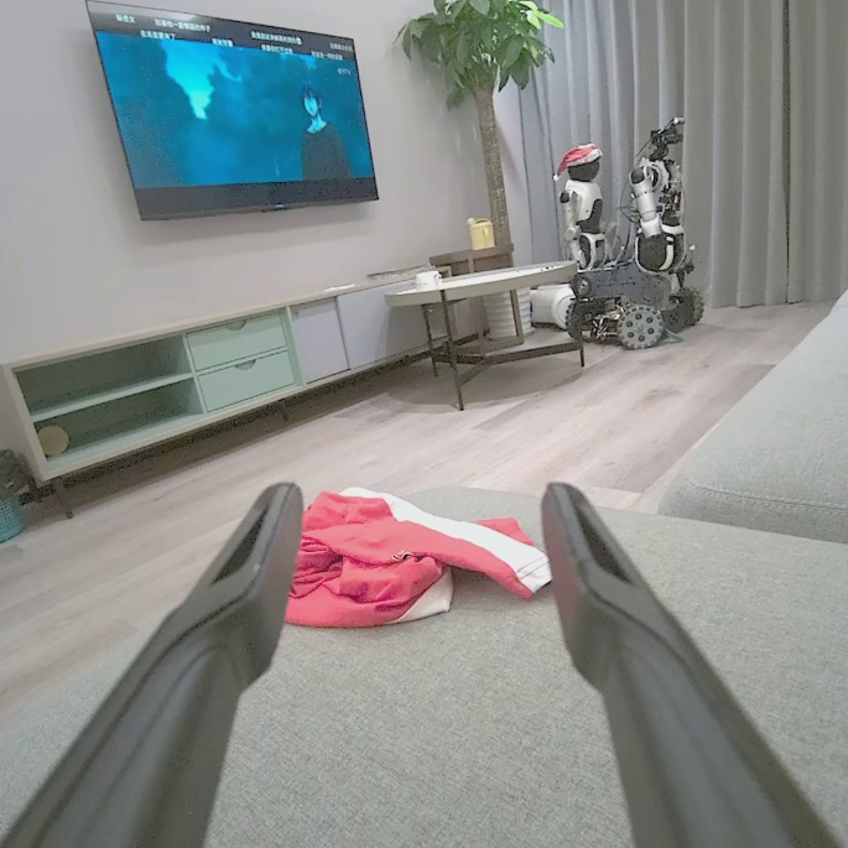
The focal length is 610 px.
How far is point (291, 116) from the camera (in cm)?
259.7
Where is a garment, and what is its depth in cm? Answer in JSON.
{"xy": [378, 552], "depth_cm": 46.8}
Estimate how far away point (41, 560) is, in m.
1.609
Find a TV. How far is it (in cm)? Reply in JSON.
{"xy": [234, 90], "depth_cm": 240.5}
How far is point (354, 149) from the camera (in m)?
2.859
